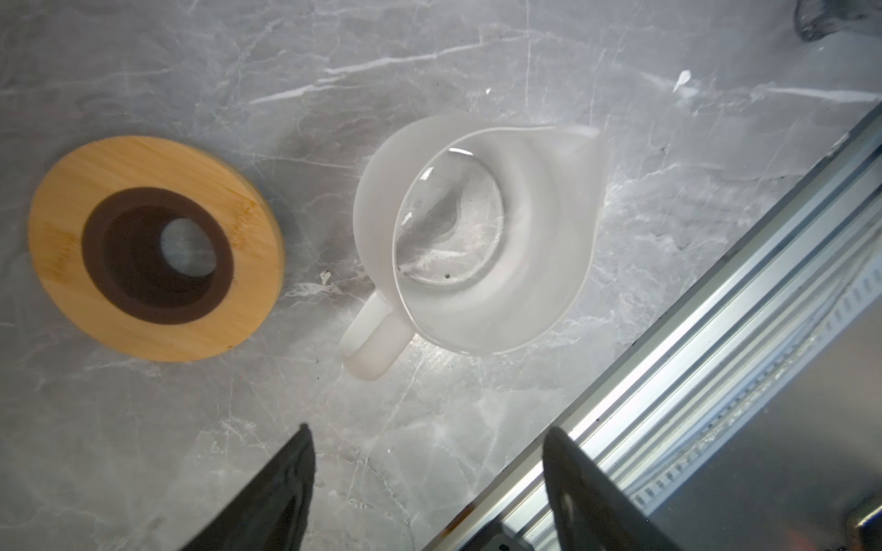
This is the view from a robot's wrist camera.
1. Which way must you shift to be aligned with the aluminium rail at pixel x=715, y=381: left or right?
right
2. What is the distance between the camera and the aluminium rail at pixel x=715, y=381? (Unit: millimeters)
~262 mm
